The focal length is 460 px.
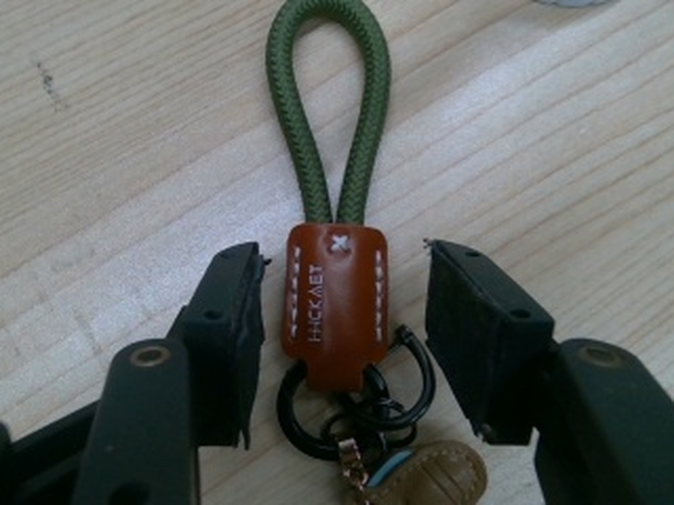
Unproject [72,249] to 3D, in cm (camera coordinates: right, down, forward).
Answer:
(-7.0, -0.1, 11.5)

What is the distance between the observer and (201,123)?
0.12 meters

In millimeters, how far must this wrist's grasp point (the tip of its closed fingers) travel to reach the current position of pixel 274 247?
19

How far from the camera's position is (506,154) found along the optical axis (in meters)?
0.13

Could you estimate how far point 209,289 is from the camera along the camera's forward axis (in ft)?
0.26

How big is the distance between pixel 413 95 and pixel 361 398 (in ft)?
0.27

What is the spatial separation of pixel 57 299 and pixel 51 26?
7.6 cm

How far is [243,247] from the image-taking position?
96 mm

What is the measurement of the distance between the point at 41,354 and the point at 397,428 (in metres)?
0.09

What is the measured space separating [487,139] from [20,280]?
0.13 m

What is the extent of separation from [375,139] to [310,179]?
20 mm

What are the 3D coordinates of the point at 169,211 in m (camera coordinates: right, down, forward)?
(-0.045, -0.011, 0.118)

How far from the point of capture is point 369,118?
0.12 meters

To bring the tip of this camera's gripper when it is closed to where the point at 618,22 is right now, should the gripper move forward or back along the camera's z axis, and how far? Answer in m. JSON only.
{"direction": "forward", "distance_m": 0.019}

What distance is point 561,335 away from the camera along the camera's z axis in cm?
12.3

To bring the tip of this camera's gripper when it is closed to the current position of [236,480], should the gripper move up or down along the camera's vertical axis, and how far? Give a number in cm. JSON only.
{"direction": "down", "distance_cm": 5.0}

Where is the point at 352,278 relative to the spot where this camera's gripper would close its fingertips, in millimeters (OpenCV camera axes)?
(4, -1, -6)

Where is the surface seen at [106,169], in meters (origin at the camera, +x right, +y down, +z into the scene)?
(-0.062, -0.022, 0.118)

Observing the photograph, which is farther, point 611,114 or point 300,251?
point 611,114

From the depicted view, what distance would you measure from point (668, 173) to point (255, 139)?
0.365 feet

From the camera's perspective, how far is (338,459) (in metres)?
0.11

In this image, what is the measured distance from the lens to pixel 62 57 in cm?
11.9

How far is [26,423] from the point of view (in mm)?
110
